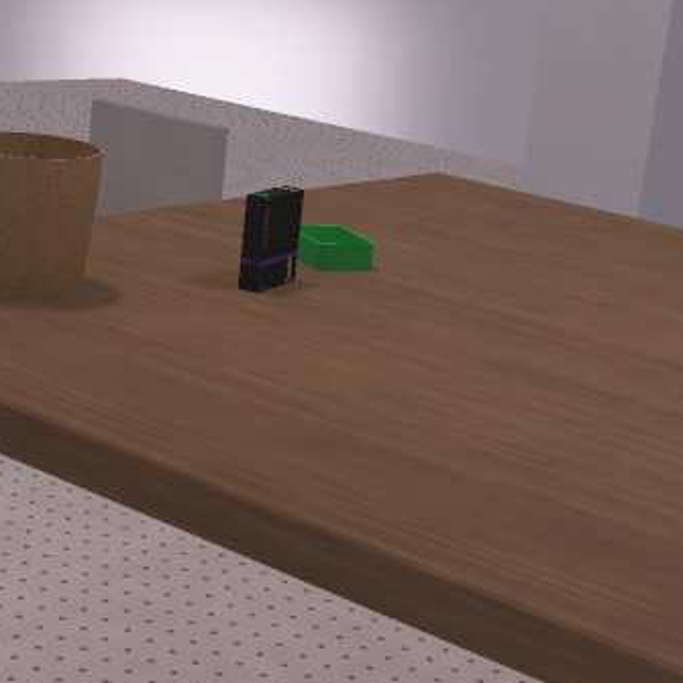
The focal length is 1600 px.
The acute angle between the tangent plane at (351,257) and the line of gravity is 0°.
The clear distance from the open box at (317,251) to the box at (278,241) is 4 cm.
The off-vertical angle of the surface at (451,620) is 0°.
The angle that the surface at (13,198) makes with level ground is 86°.
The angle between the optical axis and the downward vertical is 74°.
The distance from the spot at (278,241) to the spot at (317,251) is 8 cm.
